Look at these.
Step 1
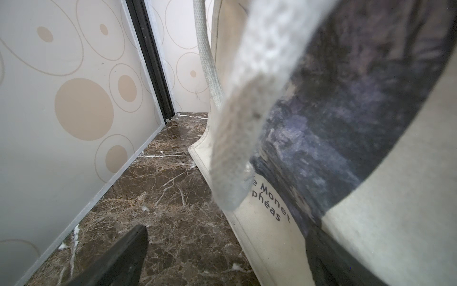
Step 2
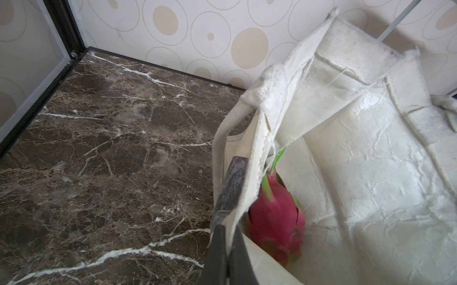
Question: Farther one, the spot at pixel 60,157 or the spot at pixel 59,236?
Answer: spot at pixel 60,157

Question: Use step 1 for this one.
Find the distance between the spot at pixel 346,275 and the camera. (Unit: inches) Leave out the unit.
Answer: 2.5

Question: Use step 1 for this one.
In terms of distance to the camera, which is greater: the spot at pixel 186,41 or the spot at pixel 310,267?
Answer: spot at pixel 186,41

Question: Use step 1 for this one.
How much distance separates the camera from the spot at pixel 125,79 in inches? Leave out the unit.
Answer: 15.0

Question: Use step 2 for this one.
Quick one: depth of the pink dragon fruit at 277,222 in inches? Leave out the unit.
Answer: 9.0

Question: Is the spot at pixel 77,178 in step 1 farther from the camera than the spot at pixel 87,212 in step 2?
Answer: Yes.

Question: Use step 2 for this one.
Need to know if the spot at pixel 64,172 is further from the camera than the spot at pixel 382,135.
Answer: Yes.

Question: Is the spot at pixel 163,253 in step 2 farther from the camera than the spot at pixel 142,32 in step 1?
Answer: No.

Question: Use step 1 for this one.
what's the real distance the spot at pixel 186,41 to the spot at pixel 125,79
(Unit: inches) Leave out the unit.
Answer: 7.1

